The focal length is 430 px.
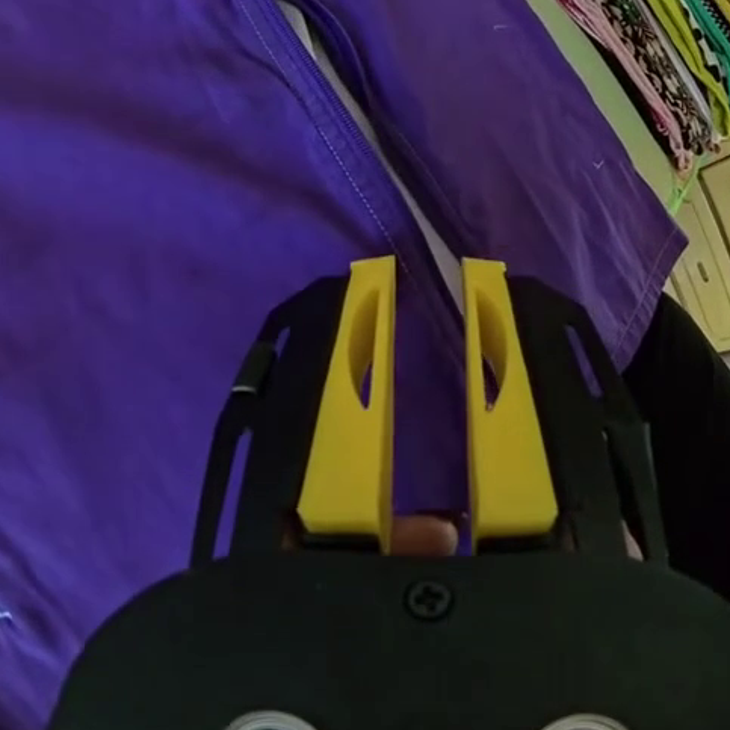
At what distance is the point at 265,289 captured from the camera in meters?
0.194

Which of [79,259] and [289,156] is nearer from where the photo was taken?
[79,259]

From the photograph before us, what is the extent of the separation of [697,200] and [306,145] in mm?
1763

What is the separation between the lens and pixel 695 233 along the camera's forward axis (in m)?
1.329

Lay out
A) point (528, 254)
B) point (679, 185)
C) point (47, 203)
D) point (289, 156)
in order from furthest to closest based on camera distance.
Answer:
point (679, 185) > point (528, 254) > point (289, 156) > point (47, 203)

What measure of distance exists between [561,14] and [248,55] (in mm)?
632

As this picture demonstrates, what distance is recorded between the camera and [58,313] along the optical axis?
153 millimetres

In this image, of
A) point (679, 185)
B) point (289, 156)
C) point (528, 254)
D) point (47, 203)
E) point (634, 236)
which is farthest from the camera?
point (679, 185)

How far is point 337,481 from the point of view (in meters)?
0.076

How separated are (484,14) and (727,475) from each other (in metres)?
0.533

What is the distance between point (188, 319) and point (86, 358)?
1.84 inches

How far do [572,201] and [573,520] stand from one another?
0.340 metres

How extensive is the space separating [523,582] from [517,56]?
45.4 centimetres

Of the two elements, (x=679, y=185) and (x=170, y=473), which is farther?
(x=679, y=185)

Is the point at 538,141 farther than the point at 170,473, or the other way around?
the point at 538,141

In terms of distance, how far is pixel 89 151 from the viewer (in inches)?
6.29

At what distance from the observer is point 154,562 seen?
6.28 inches

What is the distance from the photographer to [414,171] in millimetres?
242

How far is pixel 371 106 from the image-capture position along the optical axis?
23.2 cm

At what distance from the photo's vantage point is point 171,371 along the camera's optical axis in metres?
0.173

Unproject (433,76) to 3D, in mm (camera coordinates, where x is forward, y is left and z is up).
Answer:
(264, -46, 212)

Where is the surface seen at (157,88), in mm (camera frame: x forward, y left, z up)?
(175, 112, 134)

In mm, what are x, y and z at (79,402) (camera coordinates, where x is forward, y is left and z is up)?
(155, 115, -20)
